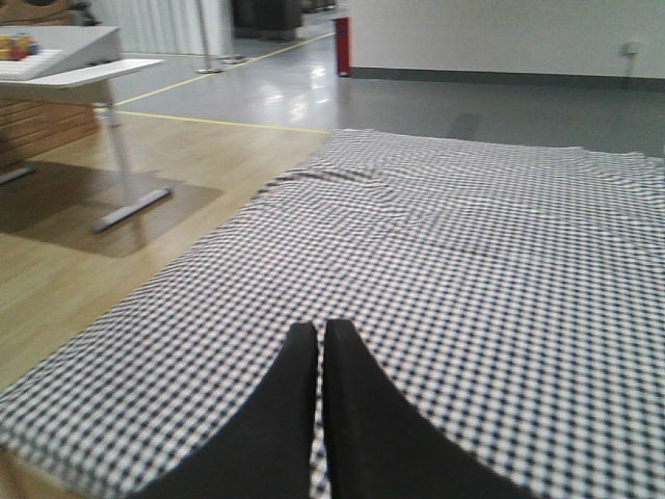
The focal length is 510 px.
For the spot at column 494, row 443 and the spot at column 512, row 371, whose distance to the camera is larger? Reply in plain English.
The spot at column 512, row 371 is further.

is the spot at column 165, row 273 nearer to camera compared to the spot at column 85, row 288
Yes

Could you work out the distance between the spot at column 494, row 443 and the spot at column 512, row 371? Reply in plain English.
Straight line: 132 mm.

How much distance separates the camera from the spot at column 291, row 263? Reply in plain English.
1032 mm or so.

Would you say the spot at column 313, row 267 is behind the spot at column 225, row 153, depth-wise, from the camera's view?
No

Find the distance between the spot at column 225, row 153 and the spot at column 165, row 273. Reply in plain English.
My estimate is 2248 mm.

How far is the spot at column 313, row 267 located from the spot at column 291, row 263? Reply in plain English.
Straight line: 49 mm.

